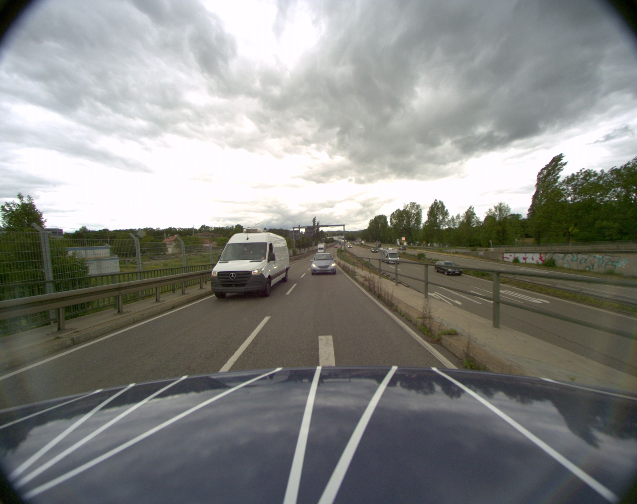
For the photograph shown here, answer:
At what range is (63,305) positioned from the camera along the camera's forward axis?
4528mm

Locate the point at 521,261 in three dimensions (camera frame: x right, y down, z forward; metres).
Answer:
(34.74, 1.20, 38.57)

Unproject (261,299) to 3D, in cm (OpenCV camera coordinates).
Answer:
(-221, 172, 853)

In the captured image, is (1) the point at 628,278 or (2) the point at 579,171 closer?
(1) the point at 628,278

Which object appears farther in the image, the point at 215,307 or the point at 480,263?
the point at 480,263

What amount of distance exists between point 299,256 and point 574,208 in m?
45.3

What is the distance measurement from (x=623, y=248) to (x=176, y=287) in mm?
51352

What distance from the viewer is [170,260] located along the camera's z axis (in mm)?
9195

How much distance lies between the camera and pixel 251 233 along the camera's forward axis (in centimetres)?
976

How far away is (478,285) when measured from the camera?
74.5 ft

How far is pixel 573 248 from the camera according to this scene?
3632 cm

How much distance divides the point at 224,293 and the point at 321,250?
2530 inches

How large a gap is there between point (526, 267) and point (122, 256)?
45.5m

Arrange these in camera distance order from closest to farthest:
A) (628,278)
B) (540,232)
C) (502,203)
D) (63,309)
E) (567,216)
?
(63,309) < (628,278) < (567,216) < (540,232) < (502,203)

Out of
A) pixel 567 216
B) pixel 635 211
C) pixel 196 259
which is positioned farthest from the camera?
pixel 567 216

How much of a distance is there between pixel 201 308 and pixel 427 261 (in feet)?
137

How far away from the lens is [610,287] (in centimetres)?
2114

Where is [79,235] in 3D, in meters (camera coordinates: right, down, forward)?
(-6.37, -0.51, 5.94)

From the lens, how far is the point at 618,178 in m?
33.6

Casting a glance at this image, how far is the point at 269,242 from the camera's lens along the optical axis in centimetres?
944

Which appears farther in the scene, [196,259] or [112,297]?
[196,259]

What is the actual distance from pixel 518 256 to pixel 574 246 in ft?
23.5

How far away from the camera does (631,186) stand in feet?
92.8
